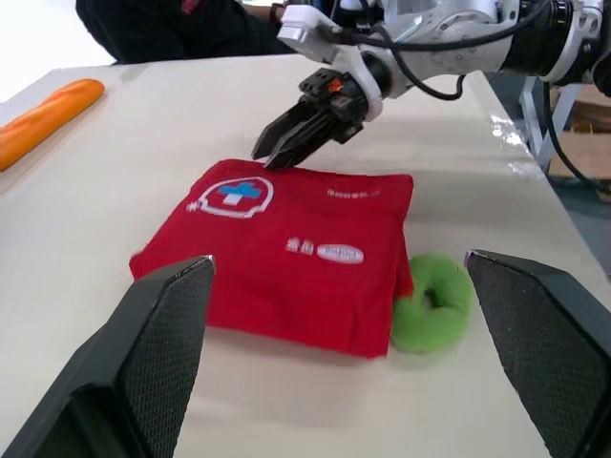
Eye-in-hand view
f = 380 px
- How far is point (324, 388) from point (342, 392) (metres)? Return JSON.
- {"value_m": 0.011}
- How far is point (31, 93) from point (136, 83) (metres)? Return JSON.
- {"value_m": 0.176}
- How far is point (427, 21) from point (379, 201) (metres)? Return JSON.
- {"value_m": 0.155}
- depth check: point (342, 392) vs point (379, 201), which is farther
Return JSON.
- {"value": "point (379, 201)"}
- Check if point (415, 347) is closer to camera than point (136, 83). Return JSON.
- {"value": true}
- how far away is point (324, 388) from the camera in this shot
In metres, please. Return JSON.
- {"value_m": 0.218}
